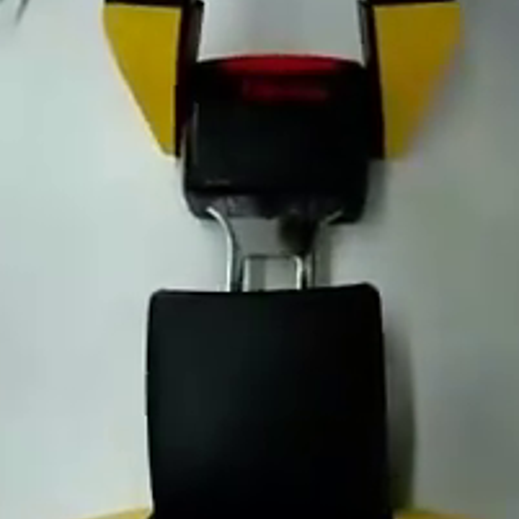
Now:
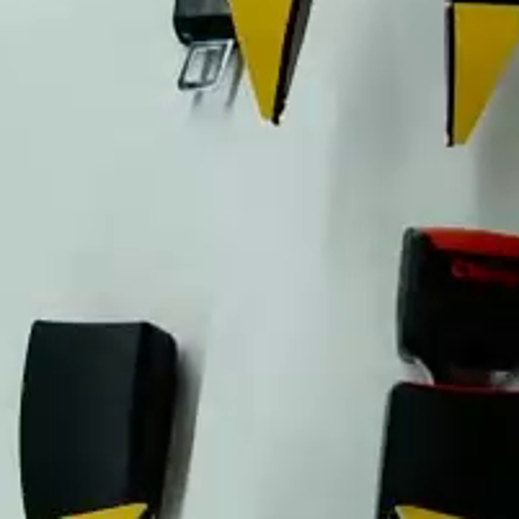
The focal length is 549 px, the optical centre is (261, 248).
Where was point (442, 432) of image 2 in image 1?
[217, 366]
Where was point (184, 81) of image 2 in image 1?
out of view
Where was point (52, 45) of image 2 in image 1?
out of view
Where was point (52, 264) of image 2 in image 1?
out of view
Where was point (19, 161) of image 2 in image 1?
out of view
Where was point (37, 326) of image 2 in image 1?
out of view
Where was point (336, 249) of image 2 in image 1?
[117, 157]
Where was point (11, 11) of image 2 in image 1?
out of view
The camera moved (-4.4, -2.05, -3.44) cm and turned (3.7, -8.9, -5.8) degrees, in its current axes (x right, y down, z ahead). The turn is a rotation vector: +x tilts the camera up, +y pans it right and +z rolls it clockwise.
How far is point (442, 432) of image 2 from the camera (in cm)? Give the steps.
Match in image 1: (217, 366)
Lens distortion: too large to triangulate
Depth ≈ 13.7 cm
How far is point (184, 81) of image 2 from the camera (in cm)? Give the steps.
Match in image 1: out of view, so can't triangulate
Depth ≈ 25.6 cm
